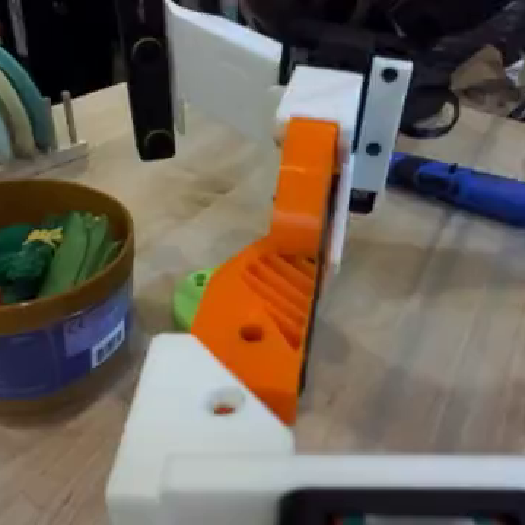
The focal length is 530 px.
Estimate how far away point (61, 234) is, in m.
0.332
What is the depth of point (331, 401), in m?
0.360
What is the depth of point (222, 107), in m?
0.322
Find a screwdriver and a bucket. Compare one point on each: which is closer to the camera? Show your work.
Screwdriver: pixel (498, 197), depth ≈ 57.4 cm
Bucket: pixel (25, 355), depth ≈ 26.4 cm
Compare the depths: 26.4 < 57.4
Closer: bucket
